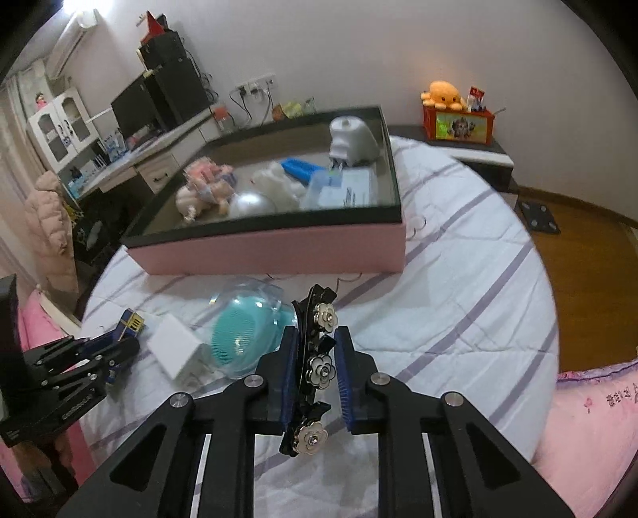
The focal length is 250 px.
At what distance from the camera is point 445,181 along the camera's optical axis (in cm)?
22.3

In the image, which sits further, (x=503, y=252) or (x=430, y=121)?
(x=430, y=121)

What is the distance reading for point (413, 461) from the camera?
42 mm

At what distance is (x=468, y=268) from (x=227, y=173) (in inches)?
12.02

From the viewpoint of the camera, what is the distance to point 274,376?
0.259 feet

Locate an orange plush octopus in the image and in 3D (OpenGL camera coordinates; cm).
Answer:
(443, 94), at (54.2, 75.4, -72.1)

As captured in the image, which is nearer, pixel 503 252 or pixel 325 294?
pixel 325 294

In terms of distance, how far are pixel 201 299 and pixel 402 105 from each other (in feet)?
4.24

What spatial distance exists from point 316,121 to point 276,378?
334mm

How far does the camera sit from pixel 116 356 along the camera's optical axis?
0.500 ft

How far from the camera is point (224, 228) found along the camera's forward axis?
170 mm

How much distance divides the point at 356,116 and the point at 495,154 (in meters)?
0.93

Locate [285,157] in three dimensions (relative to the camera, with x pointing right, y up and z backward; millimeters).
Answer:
(-42, 168, -329)

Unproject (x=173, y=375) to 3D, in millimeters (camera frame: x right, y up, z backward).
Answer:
(-99, -72, -141)

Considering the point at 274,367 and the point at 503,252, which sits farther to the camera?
the point at 503,252

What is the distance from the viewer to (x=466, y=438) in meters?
0.04

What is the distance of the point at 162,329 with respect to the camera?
0.553 ft

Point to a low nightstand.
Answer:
(479, 154)

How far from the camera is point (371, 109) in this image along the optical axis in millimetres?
269

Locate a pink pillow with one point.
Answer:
[594, 414]
